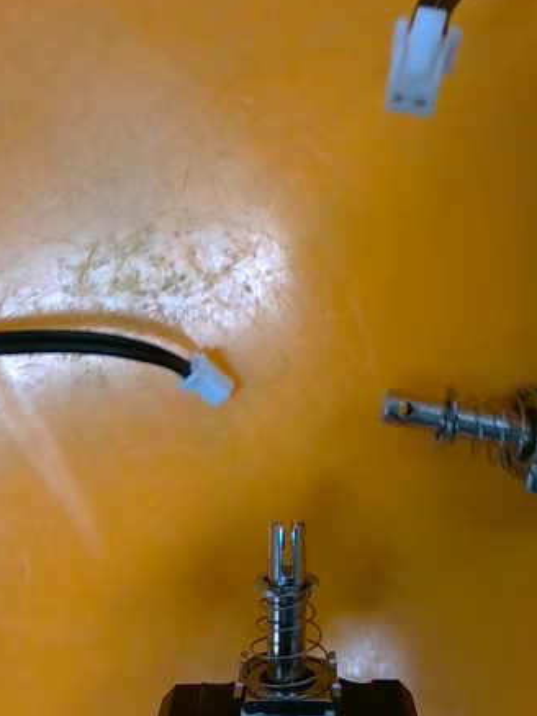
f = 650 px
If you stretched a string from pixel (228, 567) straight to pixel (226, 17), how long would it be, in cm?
approx 9.1 cm
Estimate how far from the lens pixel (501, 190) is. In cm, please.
The depth is 10.2 cm.
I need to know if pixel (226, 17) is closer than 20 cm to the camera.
Yes
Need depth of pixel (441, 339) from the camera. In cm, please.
Estimated at 10.6 cm.
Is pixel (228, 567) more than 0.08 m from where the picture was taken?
Yes
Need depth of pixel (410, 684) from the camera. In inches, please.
4.6 in, roughly.
